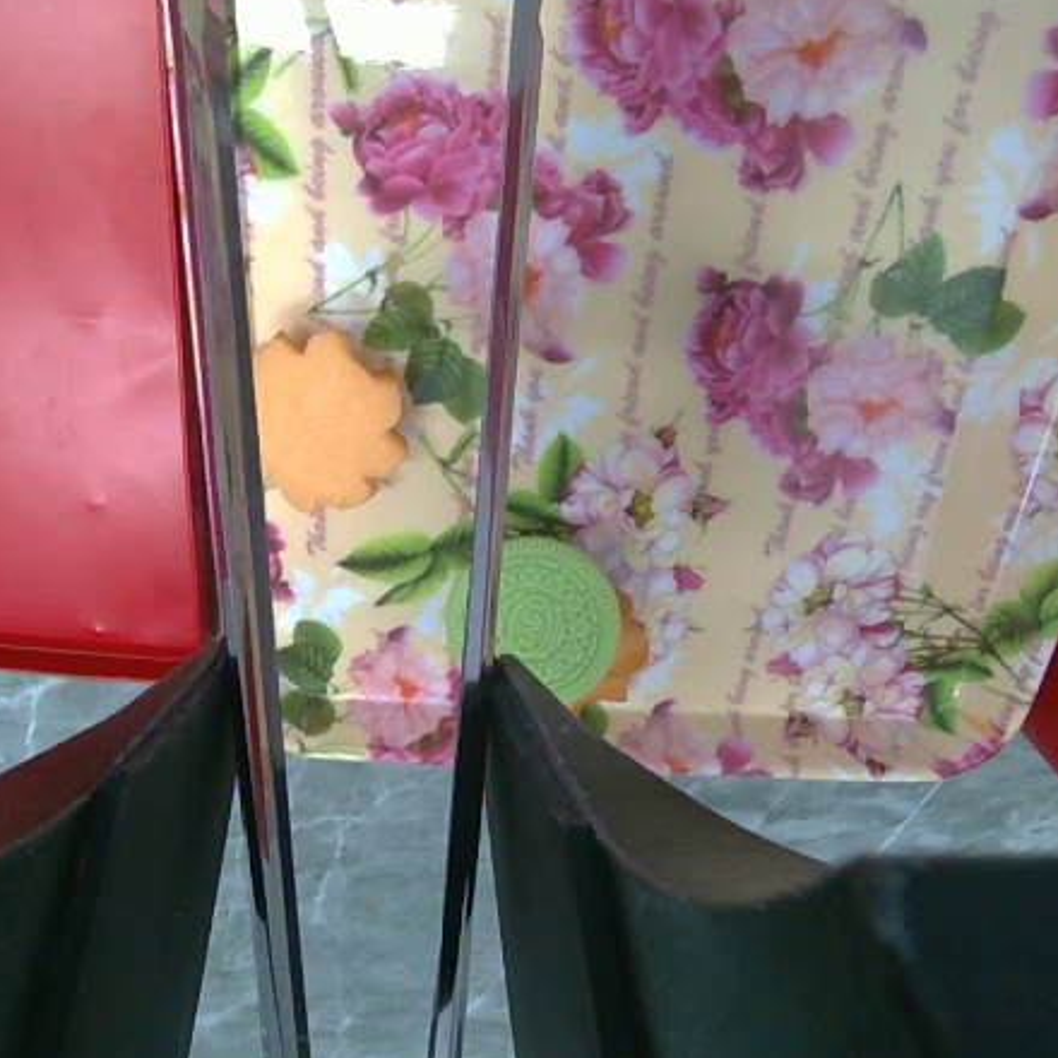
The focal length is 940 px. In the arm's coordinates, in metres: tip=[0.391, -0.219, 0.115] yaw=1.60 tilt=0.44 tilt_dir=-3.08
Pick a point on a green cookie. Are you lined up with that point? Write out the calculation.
Green cookie: at (561, 621)
Where the gripper would land: (384, 479)
Offset right in the image ≈ 0.045 m
Offset up in the image ≈ -0.035 m
Image right, in the arm's axes = (cos(yaw), sin(yaw)) = (cos(1.60), sin(1.60)) = (-0.029, 1.000)
Image up, in the arm's axes = (-sin(yaw), cos(yaw)) = (-1.000, -0.029)
Move = offset right × image right + offset up × image up = 0.045 × (-0.029, 1.000) + (-0.035) × (-1.000, -0.029) = (0.034, 0.046) m
New position = tip + move = (0.391, -0.219) + (0.034, 0.046) = (0.425, -0.173) m
Distance to move = √(0.034² + 0.046²) = 0.057 m
Lined up (within 0.02 m)? 0.057 ≥ 0.02, so no
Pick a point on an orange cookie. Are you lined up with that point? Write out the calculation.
Orange cookie: at (333, 412)
Where the gripper would land: (384, 479)
Offset right in the image ≈ -0.012 m
Offset up in the image ≈ 0.016 m
Image right, in the arm's axes = (cos(yaw), sin(yaw)) = (cos(1.60), sin(1.60)) = (-0.029, 1.000)
Image up, in the arm's axes = (-sin(yaw), cos(yaw)) = (-1.000, -0.029)
Move = offset right × image right + offset up × image up = -0.012 × (-0.029, 1.000) + 0.016 × (-1.000, -0.029) = (-0.016, -0.012) m
New position = tip + move = (0.391, -0.219) + (-0.016, -0.012) = (0.375, -0.231) m
Distance to move = √((-0.016)² + (-0.012)²) = 0.02000 m
Lined up (within 0.02 m)? 0.02000 ≥ 0.02, so no
